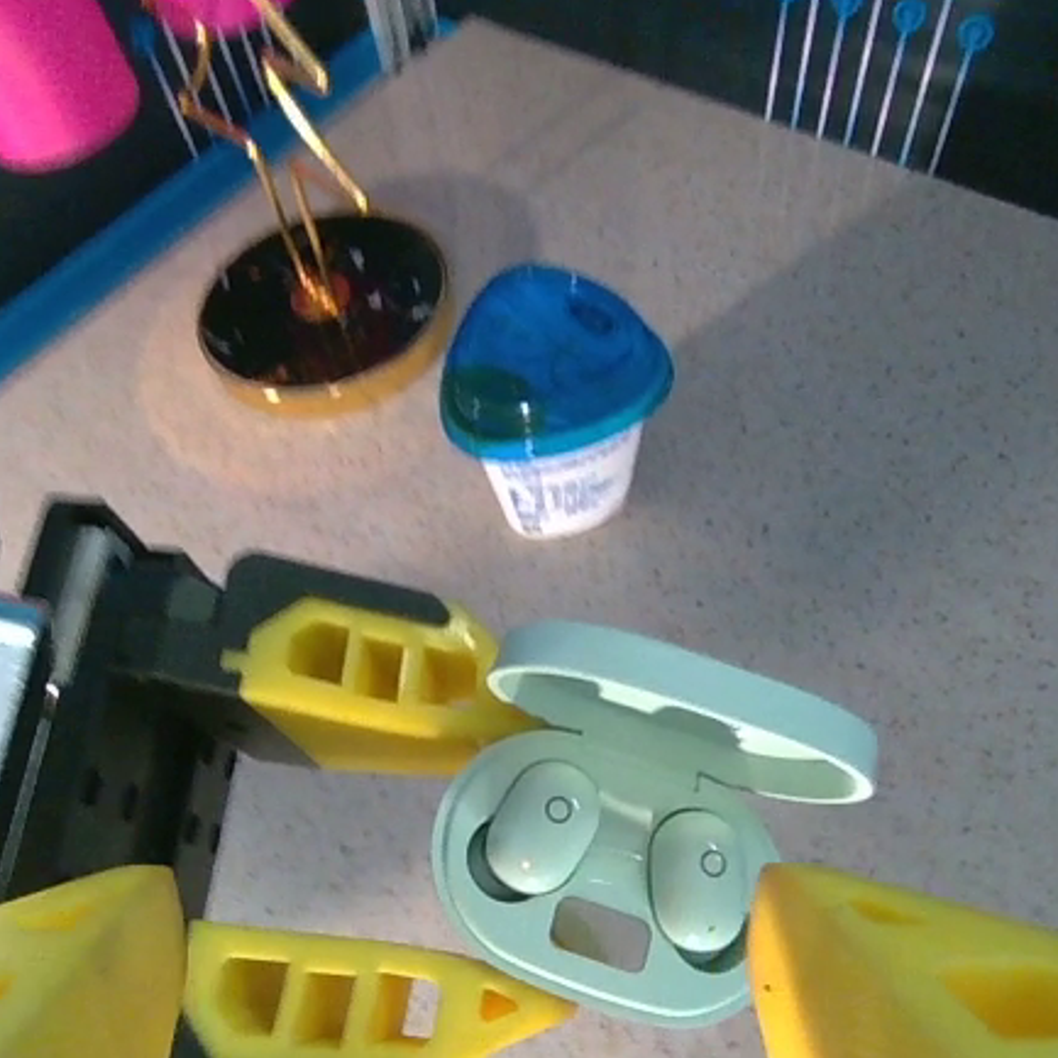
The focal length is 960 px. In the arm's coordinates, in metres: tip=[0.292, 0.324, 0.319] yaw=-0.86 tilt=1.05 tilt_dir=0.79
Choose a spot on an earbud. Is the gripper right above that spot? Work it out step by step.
Earbud: at (700, 890)
Where the gripper would land: (527, 1014)
Error right in the image ~ 0.028 m
Error up in the image ~ 0.016 m
Image right, in the arm's axes = (cos(yaw), sin(yaw)) = (cos(-0.86), sin(-0.86)) = (0.652, -0.758)
Image up, in the arm's axes = (-sin(yaw), cos(yaw)) = (0.758, 0.652)
Move = error right * image right + error up * image up = 0.028 * (0.652, -0.758) + 0.016 * (0.758, 0.652) = (0.030, -0.011) m
Goal = tip + move = (0.292, 0.324) + (0.030, -0.011) = (0.322, 0.313) m
Length of the move = sqrt(0.030**2 + (-0.011)**2) = 0.032 m
Lined up (within 0.02 m)? 0.032 >= 0.02, so no
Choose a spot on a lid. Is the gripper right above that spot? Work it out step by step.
Lid: at (558, 365)
Where the gripper would land: (527, 1014)
Error right in the image ~ 0.014 m
Error up in the image ~ 0.268 m
Image right, in the arm's axes = (cos(yaw), sin(yaw)) = (cos(-0.86), sin(-0.86)) = (0.652, -0.758)
Image up, in the arm's axes = (-sin(yaw), cos(yaw)) = (0.758, 0.652)
Move = error right * image right + error up * image up = 0.014 * (0.652, -0.758) + 0.268 * (0.758, 0.652) = (0.212, 0.164) m
Goal = tip + move = (0.292, 0.324) + (0.212, 0.164) = (0.504, 0.488) m
Length of the move = sqrt(0.212**2 + 0.164**2) = 0.268 m
Lined up (within 0.02 m)? 0.268 >= 0.02, so no
